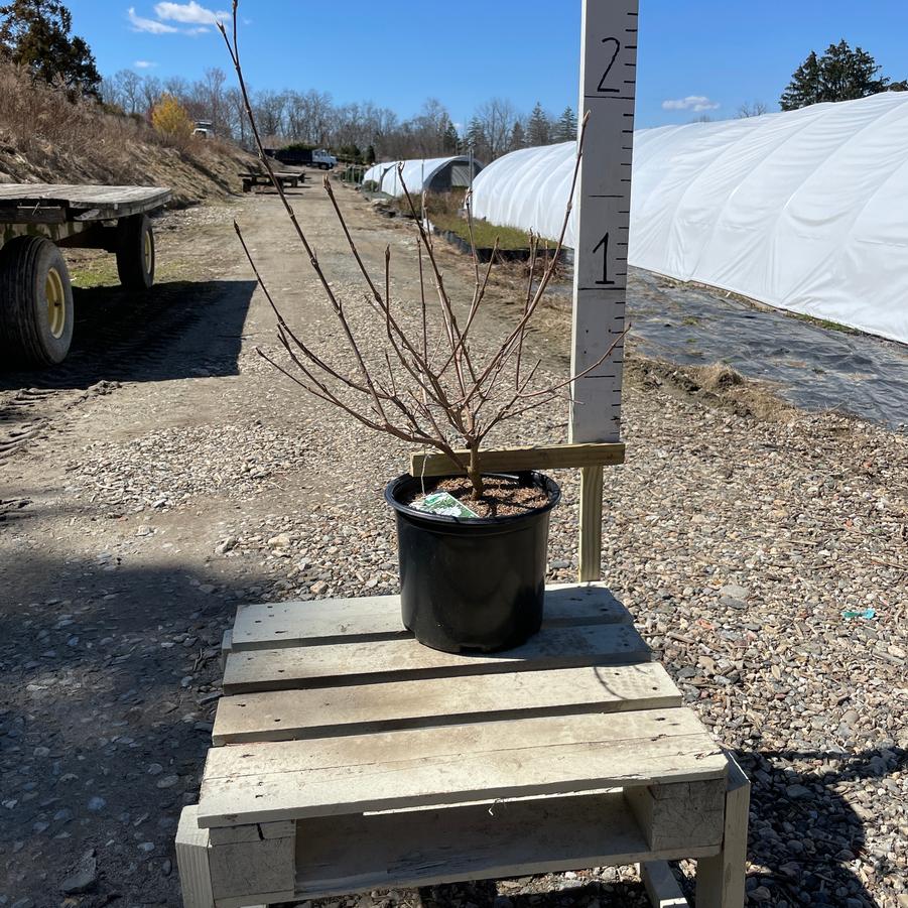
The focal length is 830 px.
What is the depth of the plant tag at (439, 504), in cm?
216.4
